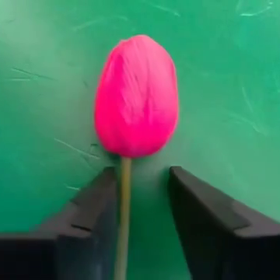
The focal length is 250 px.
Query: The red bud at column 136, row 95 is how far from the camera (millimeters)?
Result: The red bud at column 136, row 95 sits about 82 mm away.
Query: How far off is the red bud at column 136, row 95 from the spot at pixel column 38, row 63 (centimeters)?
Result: About 4.9 cm.
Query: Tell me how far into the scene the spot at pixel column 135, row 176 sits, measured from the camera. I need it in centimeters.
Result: It's roughly 9.8 cm from the lens.
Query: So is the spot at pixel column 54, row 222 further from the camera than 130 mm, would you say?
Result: nope
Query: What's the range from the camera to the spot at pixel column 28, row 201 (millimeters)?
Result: It's 95 mm away.
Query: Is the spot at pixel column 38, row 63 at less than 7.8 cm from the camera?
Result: nope
